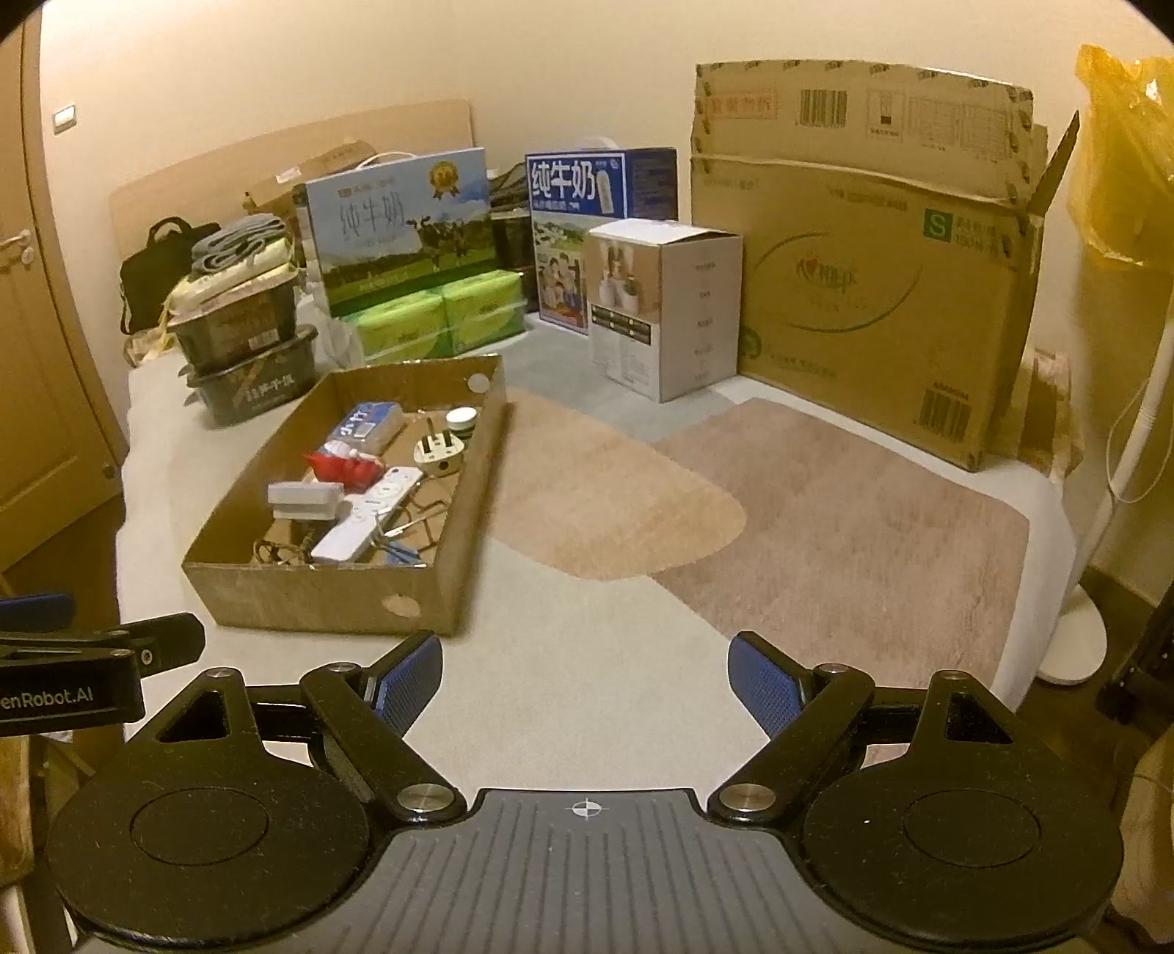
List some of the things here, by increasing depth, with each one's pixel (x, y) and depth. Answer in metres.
1. shallow cardboard box: [237, 591]; 0.335 m
2. white power strip: [352, 535]; 0.414 m
3. large cardboard box: [901, 308]; 0.453 m
4. red plastic object: [356, 475]; 0.473 m
5. large cardboard box: [664, 297]; 0.532 m
6. plastic food container: [243, 321]; 0.598 m
7. blue milk carton box: [385, 231]; 0.653 m
8. blue milk carton box: [571, 193]; 0.662 m
9. plastic food container: [282, 373]; 0.665 m
10. black bag: [147, 277]; 1.099 m

